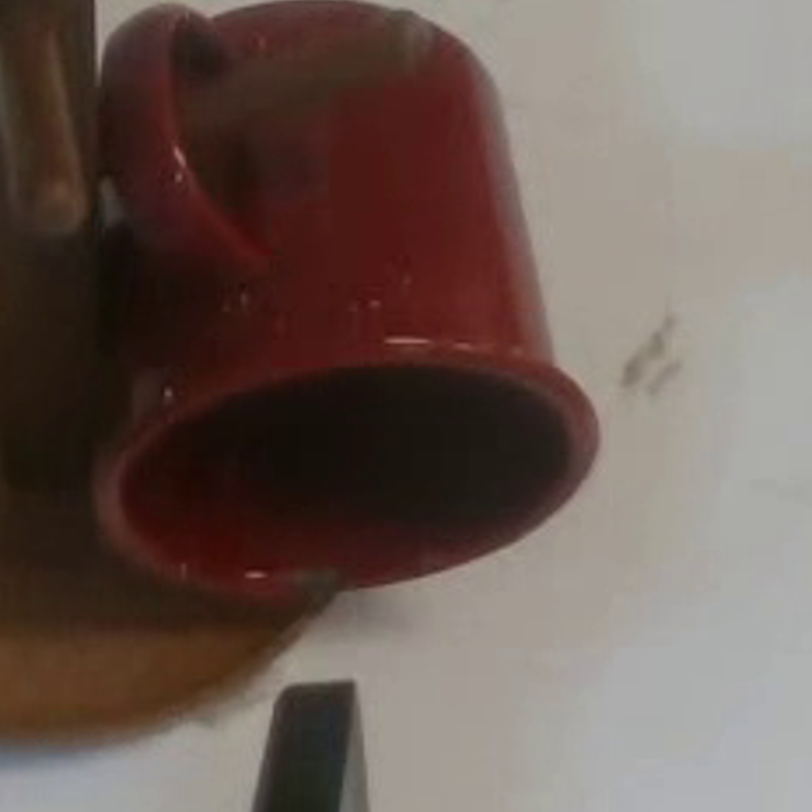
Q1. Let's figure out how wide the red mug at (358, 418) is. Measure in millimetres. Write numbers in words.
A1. eighty millimetres

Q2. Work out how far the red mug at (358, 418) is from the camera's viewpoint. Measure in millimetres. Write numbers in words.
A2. four hundred seventy-four millimetres

